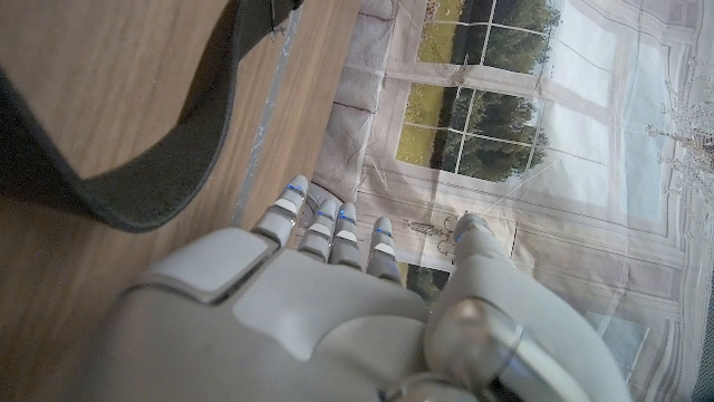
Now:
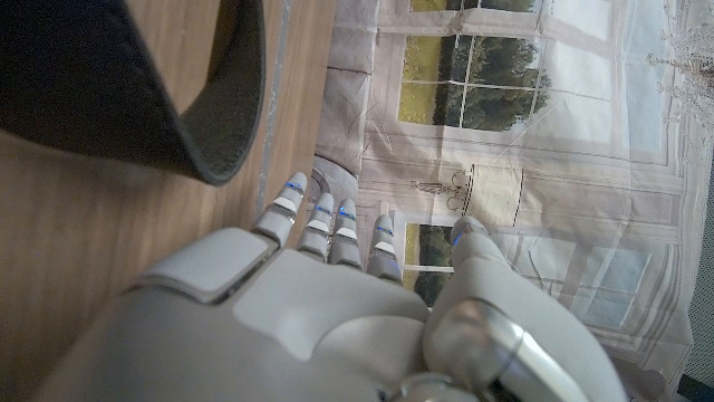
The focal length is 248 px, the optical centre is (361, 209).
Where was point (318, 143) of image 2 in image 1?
[316, 170]
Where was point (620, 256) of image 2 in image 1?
[616, 325]
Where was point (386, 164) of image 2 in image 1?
[380, 200]
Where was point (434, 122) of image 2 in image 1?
[431, 165]
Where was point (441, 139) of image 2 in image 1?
[436, 182]
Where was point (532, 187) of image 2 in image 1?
[525, 240]
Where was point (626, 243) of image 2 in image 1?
[622, 313]
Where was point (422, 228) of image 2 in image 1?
[410, 268]
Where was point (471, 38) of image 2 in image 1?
[472, 91]
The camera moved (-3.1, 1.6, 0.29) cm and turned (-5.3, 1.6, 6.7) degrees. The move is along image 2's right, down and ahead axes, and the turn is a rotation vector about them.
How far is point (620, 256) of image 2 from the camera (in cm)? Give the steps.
Match in image 1: (616, 325)
Lens distortion: small, but non-square pixels can throw off triangulation
Estimated depth ≈ 51.0 cm
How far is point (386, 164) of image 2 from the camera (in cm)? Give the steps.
Match in image 1: (380, 200)
Lens distortion: small
Corrected for the turn = (380, 200) rotated by (5.3, -1.6, -6.7) degrees = (371, 175)
Disparity in x = 371 − 386 = -15 px
Pixels from centre = 371 − 361 = 10 px
Depth = (focal length × move right − pixels from centre × move ahead) / disparity = (248 × (-3.1) − 10 × 0.29) / (-15) = (-768.8 − 2.9) / (-15) = -771.7 / (-15) = 51.4 cm
